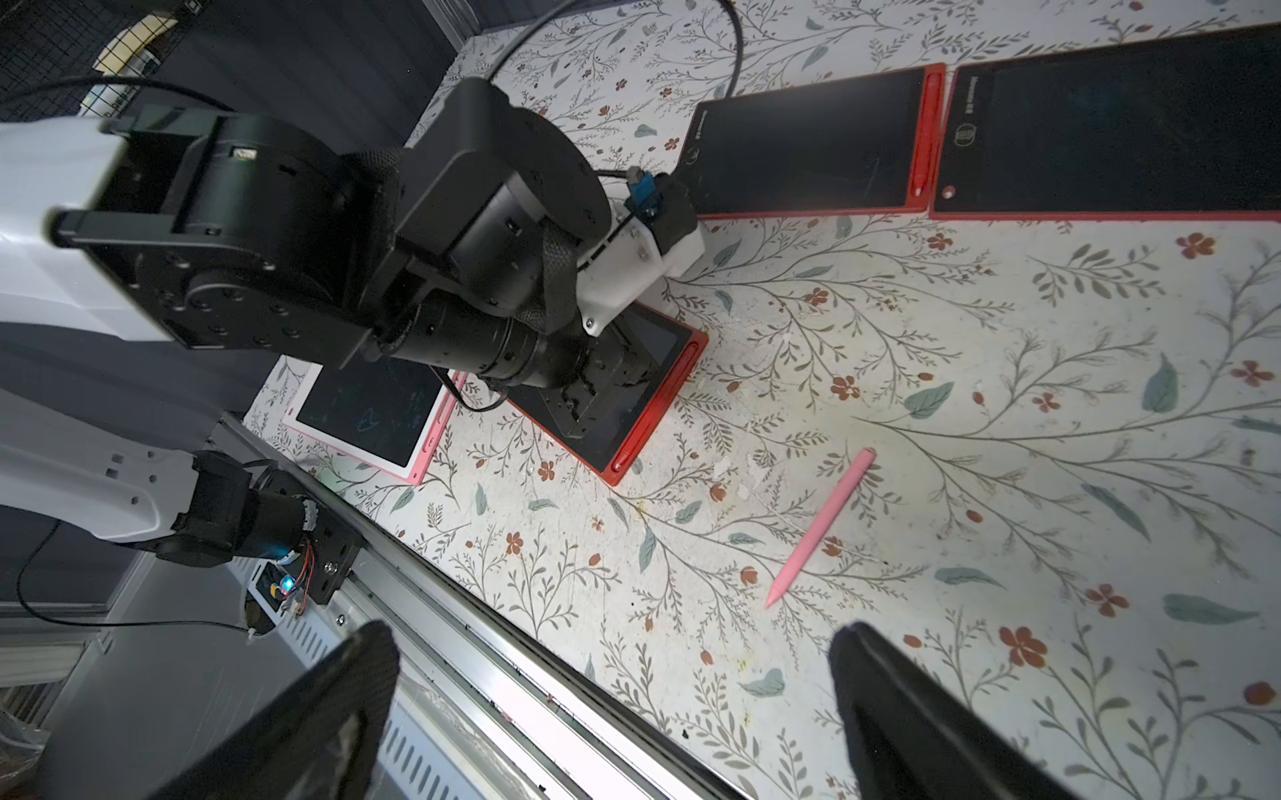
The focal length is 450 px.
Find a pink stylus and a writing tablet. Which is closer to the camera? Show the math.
Pink stylus: pixel (865, 459), depth ≈ 29.8 cm
Writing tablet: pixel (820, 148), depth ≈ 39.3 cm
Comparison: 29.8 < 39.3
Closer to the camera: pink stylus
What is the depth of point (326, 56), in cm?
65.8
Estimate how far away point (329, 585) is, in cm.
44.7
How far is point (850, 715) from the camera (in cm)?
8.9
